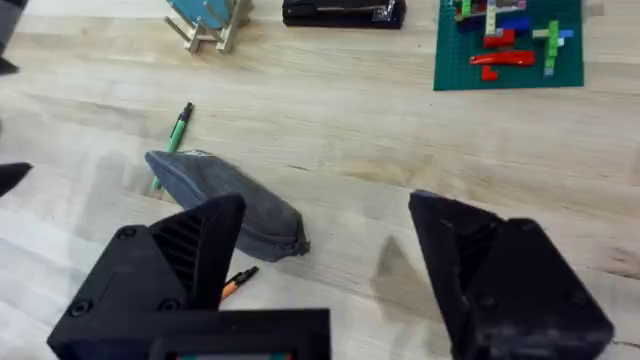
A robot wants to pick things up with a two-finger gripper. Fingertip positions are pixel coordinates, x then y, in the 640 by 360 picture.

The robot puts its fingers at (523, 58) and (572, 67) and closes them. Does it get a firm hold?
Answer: Yes

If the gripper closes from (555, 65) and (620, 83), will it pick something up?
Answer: No

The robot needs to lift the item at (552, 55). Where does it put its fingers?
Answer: [[514, 47], [581, 53]]

